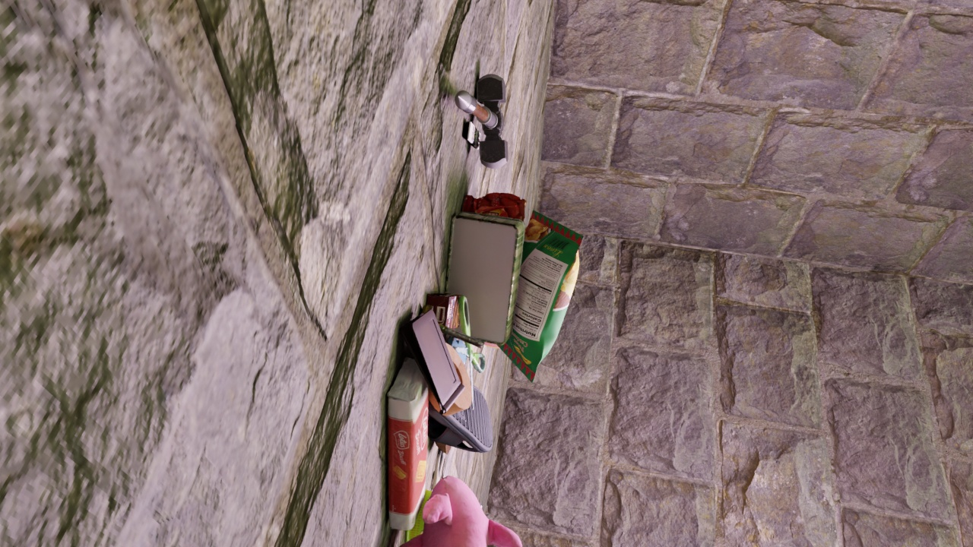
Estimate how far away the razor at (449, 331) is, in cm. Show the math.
Opposite edges: (421, 309), (481, 348)
True size parallel to the image plane ≈ 9.9 cm
Size in pixels = √((481 - 421)² + (348 - 309)²) = 72 px
Focal length ≈ 700 px
Distance = focal length × true size / size in pixels = 700 × 9.9 / 72 = 96.2 cm
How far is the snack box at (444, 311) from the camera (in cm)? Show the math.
Opposite edges: (425, 304), (467, 304)
True size parallel to the image plane ≈ 6.3 cm
Size in pixels = 467 - 425 = 42 px
Distance = focal length × true size / size in pixels = 700 × 6.3 / 42 = 105.0 cm
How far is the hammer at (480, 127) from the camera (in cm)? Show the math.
Opposite edges: (484, 75), (488, 167)
True size parallel to the image plane ≈ 13.7 cm
Size in pixels = √((488 - 484)² + (167 - 75)²) = 92 px
Distance = focal length × true size / size in pixels = 700 × 13.7 / 92 = 104.2 cm
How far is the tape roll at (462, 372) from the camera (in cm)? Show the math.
Opposite edges: (455, 349), (434, 410)
True size parallel to the image plane ≈ 8.5 cm
Size in pixels = √((455 - 434)² + (410 - 349)²) = 65 px
Distance = focal length × true size / size in pixels = 700 × 8.5 / 65 = 91.5 cm
